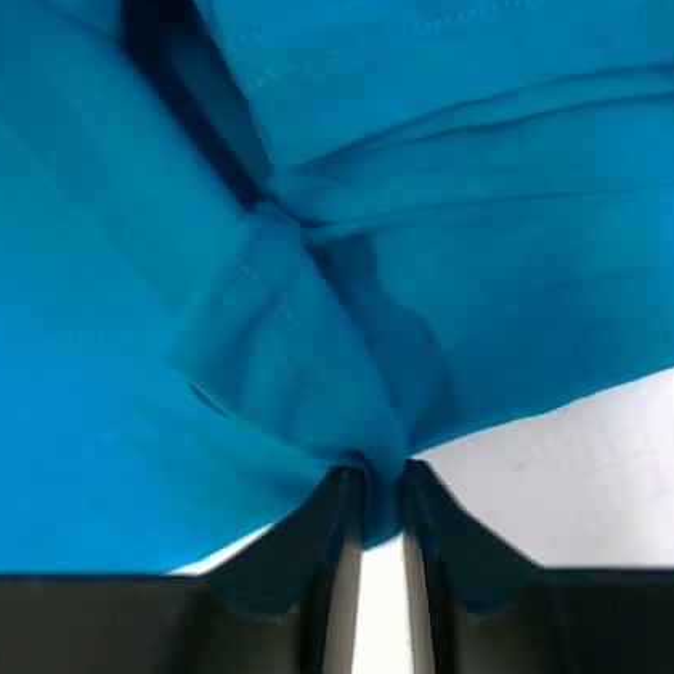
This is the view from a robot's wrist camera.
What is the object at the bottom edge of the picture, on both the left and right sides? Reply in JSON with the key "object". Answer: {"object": "gripper fingers"}
Estimate the distance between the fingertips and the shirt located at (71, 286). Answer: 0.087 m
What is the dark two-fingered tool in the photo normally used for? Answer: It is used to grasp and hold things so they can be picked up or moved.
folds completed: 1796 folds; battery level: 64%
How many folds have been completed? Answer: 1796 folds have been completed.
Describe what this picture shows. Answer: A dark two-fingered gripper is at a fold of blue, stitched fabric that lies on a white surface.
